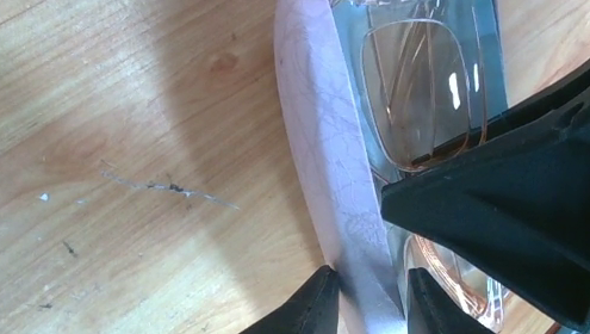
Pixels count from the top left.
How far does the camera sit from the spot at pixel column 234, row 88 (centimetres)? I'd say 17.2 cm.
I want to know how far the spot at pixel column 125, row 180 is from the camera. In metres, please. 0.163 m.
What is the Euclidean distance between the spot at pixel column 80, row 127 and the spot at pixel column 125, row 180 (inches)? That's roughly 0.8 in.
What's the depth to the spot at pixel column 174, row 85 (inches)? The depth is 6.4 in.
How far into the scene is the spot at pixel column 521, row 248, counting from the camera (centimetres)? About 14.3 cm.
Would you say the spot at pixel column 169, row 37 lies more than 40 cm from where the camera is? no
